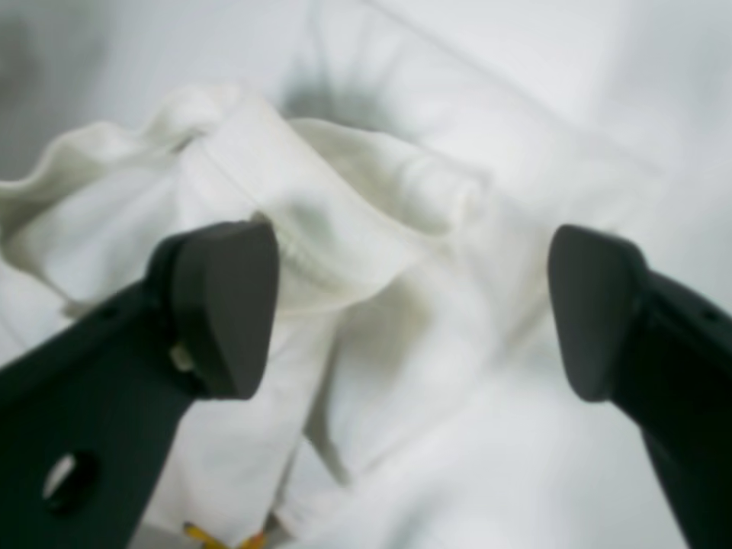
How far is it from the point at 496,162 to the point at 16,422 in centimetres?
17.9

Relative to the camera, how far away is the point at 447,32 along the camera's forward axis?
0.209m

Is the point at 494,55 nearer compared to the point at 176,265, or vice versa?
the point at 176,265

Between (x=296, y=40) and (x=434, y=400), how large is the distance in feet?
0.715

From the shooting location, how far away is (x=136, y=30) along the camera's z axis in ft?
1.047

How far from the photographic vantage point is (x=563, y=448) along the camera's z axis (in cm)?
15.1

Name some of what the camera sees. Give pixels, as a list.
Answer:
- T-shirt [348,206]

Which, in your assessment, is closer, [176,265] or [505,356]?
[176,265]

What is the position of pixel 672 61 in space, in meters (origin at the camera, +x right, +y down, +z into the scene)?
(0.128, -0.089, 0.161)

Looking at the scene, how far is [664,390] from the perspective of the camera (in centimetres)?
6.2

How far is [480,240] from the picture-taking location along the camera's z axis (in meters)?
0.179

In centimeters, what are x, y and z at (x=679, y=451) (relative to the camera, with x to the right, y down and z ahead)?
(4.8, 2.7, 5.9)

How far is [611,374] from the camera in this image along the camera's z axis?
72 millimetres

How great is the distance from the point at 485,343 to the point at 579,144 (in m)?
0.095

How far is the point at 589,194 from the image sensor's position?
165mm

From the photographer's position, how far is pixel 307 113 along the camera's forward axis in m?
0.237

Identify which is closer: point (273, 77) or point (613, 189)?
point (613, 189)

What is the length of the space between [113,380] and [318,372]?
0.129 meters
